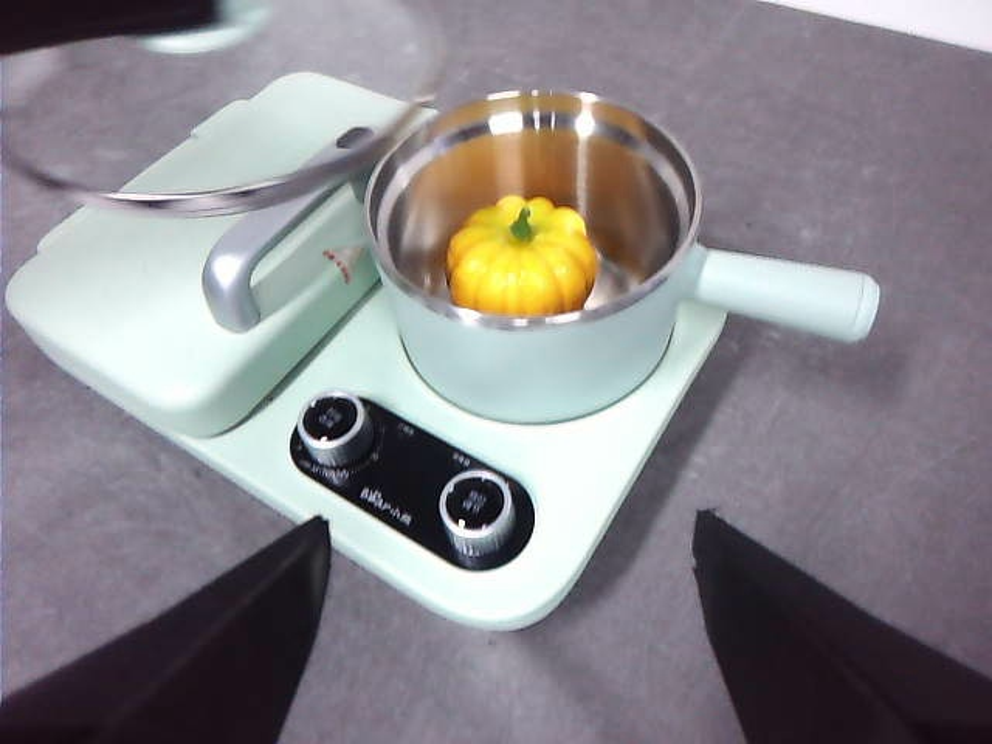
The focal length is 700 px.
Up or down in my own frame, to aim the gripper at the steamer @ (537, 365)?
down
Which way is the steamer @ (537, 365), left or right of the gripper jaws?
right
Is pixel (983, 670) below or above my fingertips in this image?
below
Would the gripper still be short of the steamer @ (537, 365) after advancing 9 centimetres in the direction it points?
yes
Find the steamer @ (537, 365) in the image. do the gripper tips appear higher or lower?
lower
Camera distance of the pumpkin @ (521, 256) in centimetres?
35 centimetres
